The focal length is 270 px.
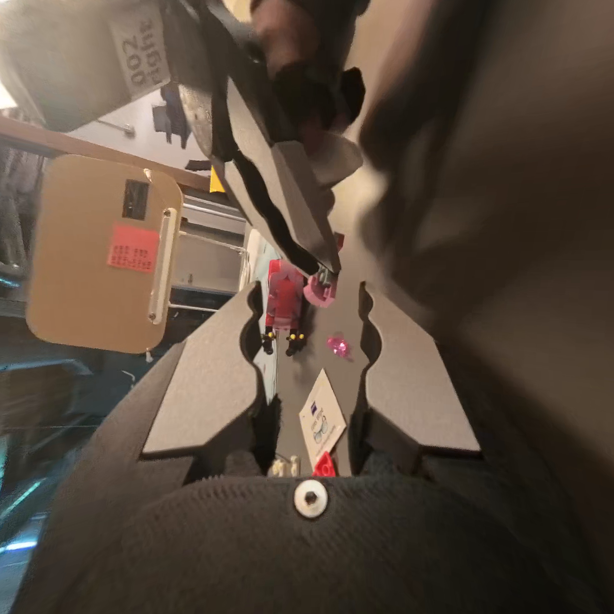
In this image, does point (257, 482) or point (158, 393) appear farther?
point (158, 393)

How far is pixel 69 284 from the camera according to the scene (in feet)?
1.68

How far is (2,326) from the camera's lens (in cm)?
337.6

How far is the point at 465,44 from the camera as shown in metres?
0.13

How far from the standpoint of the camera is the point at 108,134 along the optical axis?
14.035 ft

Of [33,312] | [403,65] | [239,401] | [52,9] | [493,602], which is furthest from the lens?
[33,312]

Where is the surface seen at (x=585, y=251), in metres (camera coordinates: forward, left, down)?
(0.075, -0.078, -0.015)

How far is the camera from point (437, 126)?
0.14 meters

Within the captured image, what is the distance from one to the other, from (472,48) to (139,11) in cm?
16.2

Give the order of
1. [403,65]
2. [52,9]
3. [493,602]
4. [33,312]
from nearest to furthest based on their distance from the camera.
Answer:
1. [493,602]
2. [52,9]
3. [403,65]
4. [33,312]

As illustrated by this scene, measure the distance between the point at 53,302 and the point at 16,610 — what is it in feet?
2.07

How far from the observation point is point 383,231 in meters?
0.16

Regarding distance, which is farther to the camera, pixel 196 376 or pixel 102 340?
pixel 102 340

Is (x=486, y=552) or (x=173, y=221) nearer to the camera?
(x=486, y=552)

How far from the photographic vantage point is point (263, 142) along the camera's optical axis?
0.425 feet

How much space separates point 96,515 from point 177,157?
5313mm

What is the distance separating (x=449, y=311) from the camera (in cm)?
11.3

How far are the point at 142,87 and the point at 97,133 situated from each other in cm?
562.7

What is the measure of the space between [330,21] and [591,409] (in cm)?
21.2

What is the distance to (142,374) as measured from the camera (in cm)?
439.3

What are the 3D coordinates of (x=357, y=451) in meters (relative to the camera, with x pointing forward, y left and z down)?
(0.154, -0.029, 0.083)

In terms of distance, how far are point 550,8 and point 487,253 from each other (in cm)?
8.5

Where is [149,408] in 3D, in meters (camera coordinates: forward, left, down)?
(0.071, 0.040, 0.026)
